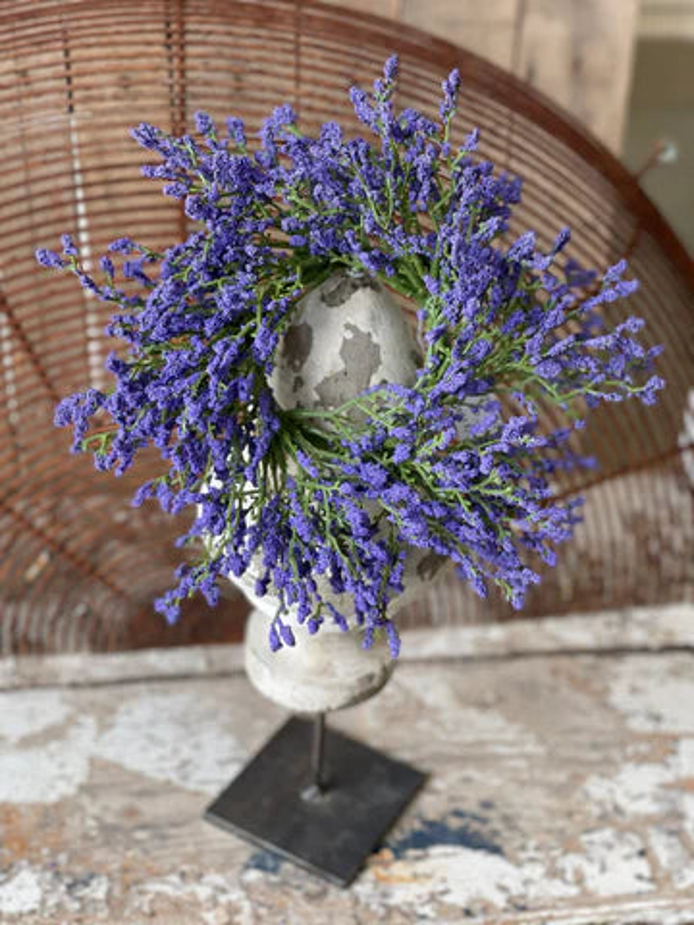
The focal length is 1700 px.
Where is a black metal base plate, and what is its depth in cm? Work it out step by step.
Position in the image: (324, 814)
Edge pixels: (211, 804), (411, 798)
Size in pixels = sqrt((411 - 211)^2 + (804 - 798)^2) = 200 px
Physical size ≈ 12.0 cm
Distance = focal length * physical size / size in pixels = 1700 * 12.0 / 200 = 102.0 cm
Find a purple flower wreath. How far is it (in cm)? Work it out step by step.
Position in the image: (401, 428)
Edge pixels: (66, 237), (575, 503)
Size in pixels = sqrt((575 - 66)^2 + (503 - 237)^2) = 574 px
Physical size ≈ 26.8 cm
Distance = focal length * physical size / size in pixels = 1700 * 26.8 / 574 = 79.4 cm
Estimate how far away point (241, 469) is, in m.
0.799
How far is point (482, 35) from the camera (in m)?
1.268
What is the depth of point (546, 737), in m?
1.074
